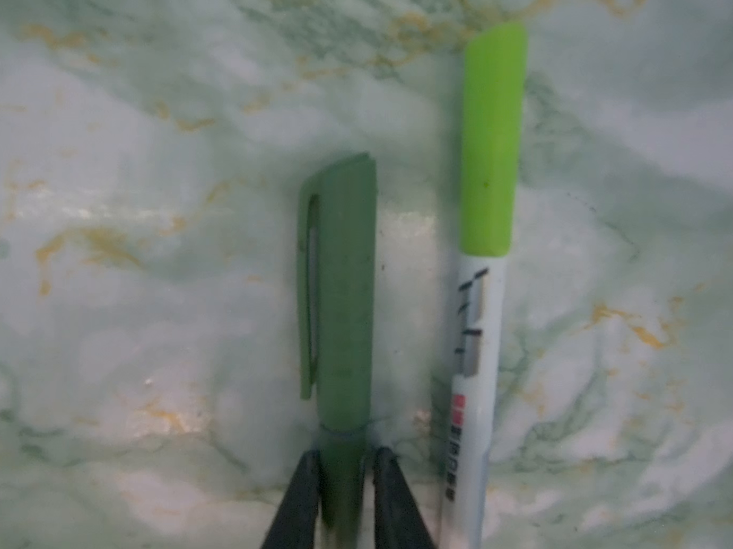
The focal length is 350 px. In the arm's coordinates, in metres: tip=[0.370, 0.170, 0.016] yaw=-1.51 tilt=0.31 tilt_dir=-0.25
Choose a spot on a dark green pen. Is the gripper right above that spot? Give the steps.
Dark green pen: pixel (339, 406)
Going straight down, the gripper lands at: (340, 468)
Offset right in the picture ≈ -0.002 m
Offset up in the picture ≈ 0.024 m
Picture right, in the arm's axes = (cos(yaw), sin(yaw)) = (cos(-1.51), sin(-1.51)) = (0.061, -0.998)
Picture up, in the arm's axes = (-sin(yaw), cos(yaw)) = (0.998, 0.061)
Move = offset right * picture right + offset up * picture up = -0.002 * (0.061, -0.998) + 0.024 * (0.998, 0.061) = (0.024, 0.003) m
Target = tip + move = (0.370, 0.170) + (0.024, 0.003) = (0.394, 0.173) m
Distance to move = sqrt(0.024^2 + 0.003^2) = 0.024 m
Lined up (within 0.02 m)? 0.024 >= 0.02, so no
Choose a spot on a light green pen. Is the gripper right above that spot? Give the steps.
Light green pen: pixel (498, 51)
Going straight down, the gripper lands at: (340, 468)
Offset right in the picture ≈ 0.030 m
Offset up in the picture ≈ 0.092 m
Picture right, in the arm's axes = (cos(yaw), sin(yaw)) = (cos(-1.51), sin(-1.51)) = (0.061, -0.998)
Picture up, in the arm's axes = (-sin(yaw), cos(yaw)) = (0.998, 0.061)
Move = offset right * picture right + offset up * picture up = 0.030 * (0.061, -0.998) + 0.092 * (0.998, 0.061) = (0.094, -0.024) m
Target = tip + move = (0.370, 0.170) + (0.094, -0.024) = (0.464, 0.146) m
Distance to move = sqrt(0.094^2 + (-0.024)^2) = 0.097 m
Lined up (within 0.02 m)? 0.097 >= 0.02, so no
